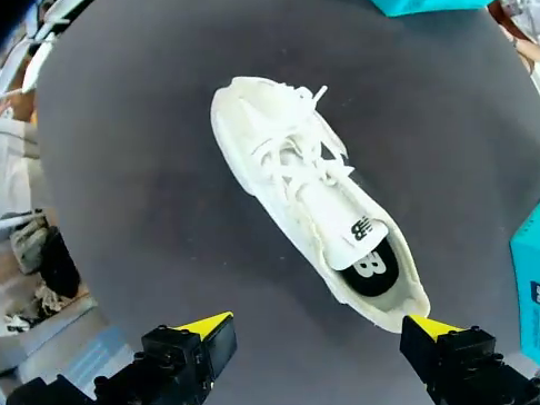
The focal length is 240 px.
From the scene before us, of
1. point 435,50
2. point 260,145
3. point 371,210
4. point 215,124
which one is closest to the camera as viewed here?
point 371,210

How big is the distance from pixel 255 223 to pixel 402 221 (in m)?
0.178

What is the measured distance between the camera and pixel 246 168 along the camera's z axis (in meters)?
0.194

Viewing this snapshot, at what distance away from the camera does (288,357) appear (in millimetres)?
271

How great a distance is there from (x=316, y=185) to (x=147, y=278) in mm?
265

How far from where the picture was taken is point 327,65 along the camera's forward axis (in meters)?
0.253

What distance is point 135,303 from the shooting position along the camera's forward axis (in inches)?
11.45

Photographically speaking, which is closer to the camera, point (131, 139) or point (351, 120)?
point (351, 120)

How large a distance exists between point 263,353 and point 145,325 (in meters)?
0.191

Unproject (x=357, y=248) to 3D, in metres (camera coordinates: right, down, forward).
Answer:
(0.061, 0.032, 0.153)

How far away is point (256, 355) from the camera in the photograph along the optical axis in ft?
0.903

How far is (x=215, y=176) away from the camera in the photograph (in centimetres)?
27.1

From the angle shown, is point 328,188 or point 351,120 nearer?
point 328,188

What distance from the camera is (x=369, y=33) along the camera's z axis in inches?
9.63

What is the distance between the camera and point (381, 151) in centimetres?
25.1

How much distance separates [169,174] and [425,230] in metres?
0.332

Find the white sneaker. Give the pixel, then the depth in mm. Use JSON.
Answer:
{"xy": [322, 208], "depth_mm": 167}

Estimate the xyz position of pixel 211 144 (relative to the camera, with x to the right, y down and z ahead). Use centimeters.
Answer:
(-7.1, -7.0, 26.9)
